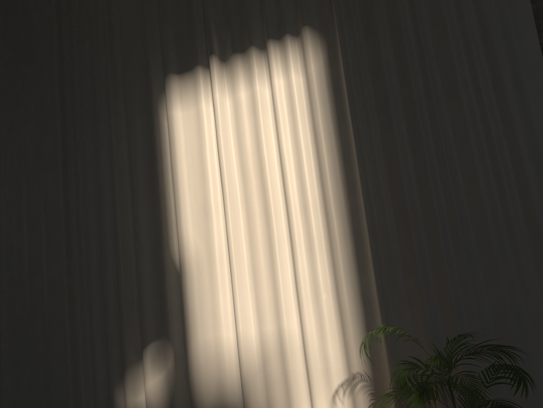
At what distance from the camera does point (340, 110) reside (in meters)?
4.77

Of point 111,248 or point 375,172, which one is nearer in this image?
point 375,172

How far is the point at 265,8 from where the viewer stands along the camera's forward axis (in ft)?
17.4

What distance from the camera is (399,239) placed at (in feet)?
14.0

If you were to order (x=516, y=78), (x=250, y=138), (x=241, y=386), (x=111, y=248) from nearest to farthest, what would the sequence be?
(x=516, y=78) → (x=241, y=386) → (x=250, y=138) → (x=111, y=248)

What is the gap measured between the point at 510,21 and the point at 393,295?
8.25 feet

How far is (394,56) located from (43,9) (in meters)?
4.65

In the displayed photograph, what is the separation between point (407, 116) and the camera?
449cm

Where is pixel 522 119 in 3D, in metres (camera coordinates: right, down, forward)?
(2.05, -0.68, 4.10)

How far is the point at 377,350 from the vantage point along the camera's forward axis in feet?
13.5

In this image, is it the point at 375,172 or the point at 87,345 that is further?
the point at 87,345

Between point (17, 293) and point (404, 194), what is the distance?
465 cm

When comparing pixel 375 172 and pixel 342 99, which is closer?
pixel 375 172

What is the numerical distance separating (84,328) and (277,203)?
2623mm

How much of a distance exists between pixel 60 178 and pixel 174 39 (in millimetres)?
2091

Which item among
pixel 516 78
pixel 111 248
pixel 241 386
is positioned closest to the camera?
pixel 516 78

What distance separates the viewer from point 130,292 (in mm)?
5233

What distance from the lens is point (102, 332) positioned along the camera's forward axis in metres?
5.26

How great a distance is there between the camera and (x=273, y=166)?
4.92 m

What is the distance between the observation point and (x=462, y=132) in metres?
4.26

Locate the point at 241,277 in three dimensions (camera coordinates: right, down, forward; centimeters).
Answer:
(-30, 72, 472)

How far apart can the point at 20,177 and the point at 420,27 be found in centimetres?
492

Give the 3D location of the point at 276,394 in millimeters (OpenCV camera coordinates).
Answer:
(46, 1763, 4331)
